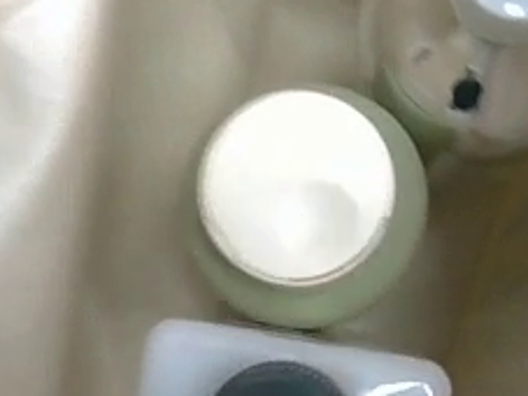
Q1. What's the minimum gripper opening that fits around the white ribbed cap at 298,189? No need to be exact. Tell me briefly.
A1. roughly 5 cm

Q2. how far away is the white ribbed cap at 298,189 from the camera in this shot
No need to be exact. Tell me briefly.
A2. Close to 22 cm.

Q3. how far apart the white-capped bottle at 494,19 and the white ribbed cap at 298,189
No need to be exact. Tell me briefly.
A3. Around 6 cm, point to point.

